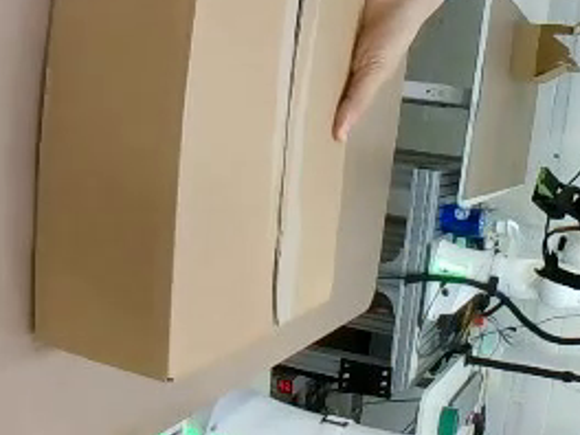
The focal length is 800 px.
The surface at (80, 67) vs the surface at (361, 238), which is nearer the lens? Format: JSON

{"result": "surface at (80, 67)"}

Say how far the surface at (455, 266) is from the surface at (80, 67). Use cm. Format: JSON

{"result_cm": 162.7}

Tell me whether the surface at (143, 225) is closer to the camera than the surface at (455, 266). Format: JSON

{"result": true}

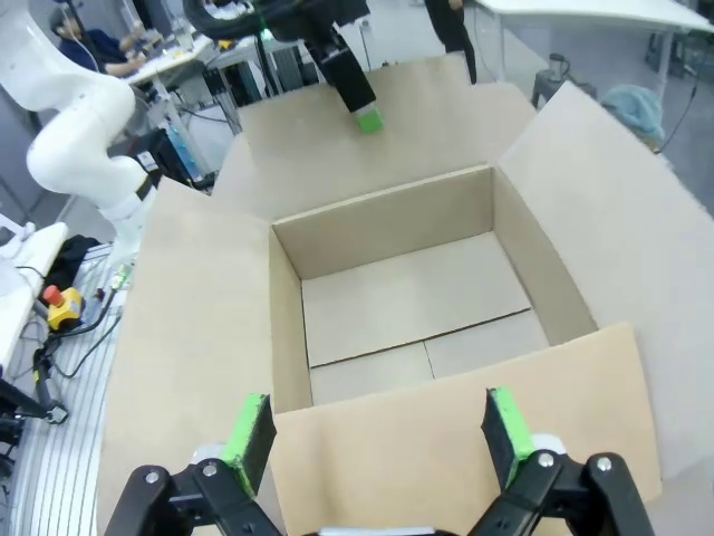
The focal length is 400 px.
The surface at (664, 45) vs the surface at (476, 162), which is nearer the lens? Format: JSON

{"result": "surface at (476, 162)"}

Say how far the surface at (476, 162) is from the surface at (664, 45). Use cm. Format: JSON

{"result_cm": 196.2}

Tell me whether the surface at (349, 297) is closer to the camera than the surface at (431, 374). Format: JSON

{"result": false}

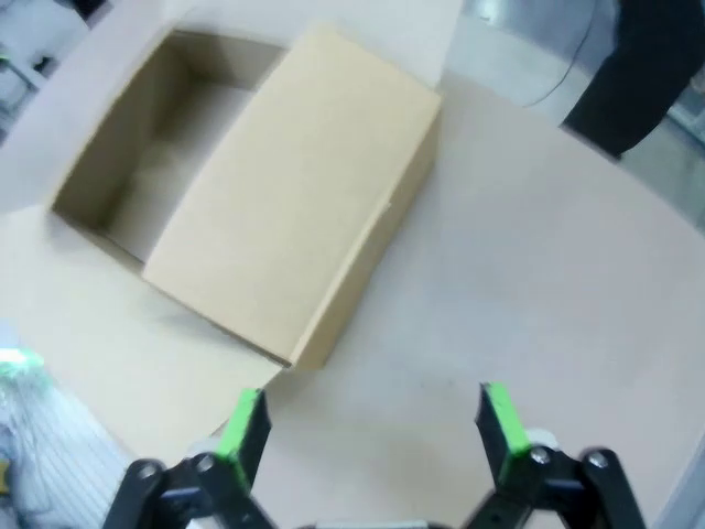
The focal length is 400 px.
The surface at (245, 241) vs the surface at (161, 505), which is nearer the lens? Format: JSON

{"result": "surface at (161, 505)"}

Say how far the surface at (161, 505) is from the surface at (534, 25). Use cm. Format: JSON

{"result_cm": 178.9}

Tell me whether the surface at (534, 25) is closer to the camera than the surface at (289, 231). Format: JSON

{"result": false}

